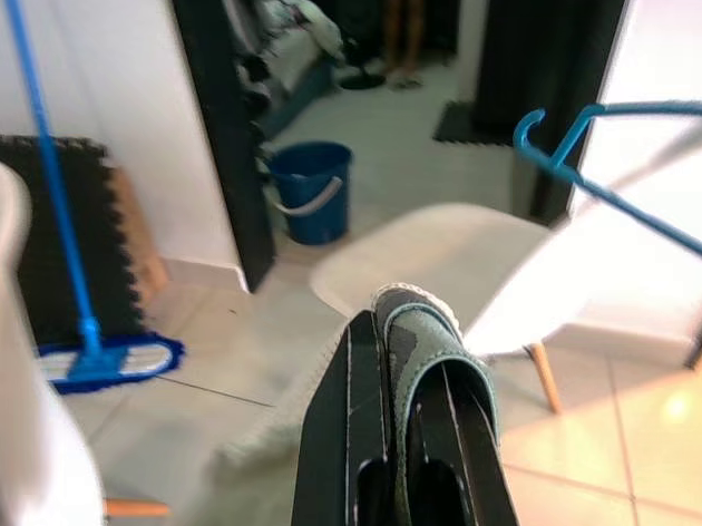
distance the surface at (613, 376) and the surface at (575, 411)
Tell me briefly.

Estimated: 138 mm.

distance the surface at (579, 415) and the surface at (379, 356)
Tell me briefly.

Estimated: 1023 mm.

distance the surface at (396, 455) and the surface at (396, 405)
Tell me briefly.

Estimated: 7 mm.

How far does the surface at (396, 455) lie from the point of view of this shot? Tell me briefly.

It's roughly 66 mm from the lens.

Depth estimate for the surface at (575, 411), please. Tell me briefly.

Estimated at 942 mm.

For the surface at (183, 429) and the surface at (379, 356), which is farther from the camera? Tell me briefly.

The surface at (183, 429) is further.

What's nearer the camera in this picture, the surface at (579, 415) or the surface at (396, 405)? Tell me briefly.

The closer one is the surface at (396, 405).

